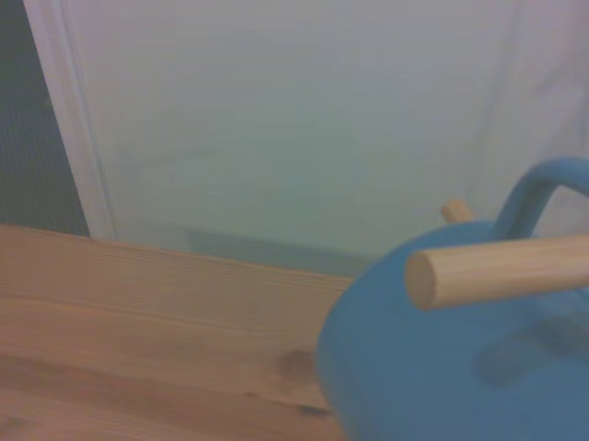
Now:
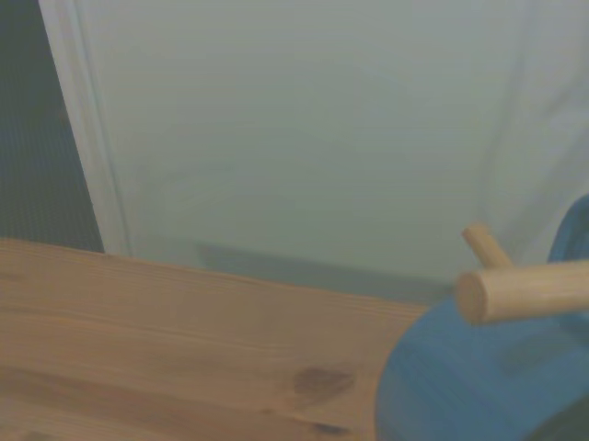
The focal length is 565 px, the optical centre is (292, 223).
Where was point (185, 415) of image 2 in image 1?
[168, 399]
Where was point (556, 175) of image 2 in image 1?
[543, 157]
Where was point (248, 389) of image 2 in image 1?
[232, 372]
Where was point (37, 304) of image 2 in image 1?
[18, 289]
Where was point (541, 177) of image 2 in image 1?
[528, 160]
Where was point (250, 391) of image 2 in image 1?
[234, 374]
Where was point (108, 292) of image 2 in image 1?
[90, 276]
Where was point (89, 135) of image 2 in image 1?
[72, 118]
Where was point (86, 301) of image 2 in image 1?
[68, 286]
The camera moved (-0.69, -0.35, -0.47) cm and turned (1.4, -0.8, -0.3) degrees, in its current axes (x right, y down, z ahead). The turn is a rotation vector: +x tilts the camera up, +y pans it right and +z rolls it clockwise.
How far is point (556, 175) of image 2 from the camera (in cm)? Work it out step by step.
Match in image 1: (543, 157)
Lens distortion: small
Without the rotation = (543, 157) rotated by (-1.4, 0.8, 0.3) degrees = (552, 172)
Disparity in x = 552 − 556 = -4 px, too small to triangulate
Depth ≈ 72.9 cm
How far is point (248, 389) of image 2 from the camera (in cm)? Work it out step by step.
Match in image 1: (232, 372)
Lens distortion: small
Without the rotation = (232, 372) rotated by (-1.4, 0.8, 0.3) degrees = (239, 386)
Disparity in x = 239 − 248 = -9 px, too small to triangulate
Depth ≈ 45.2 cm
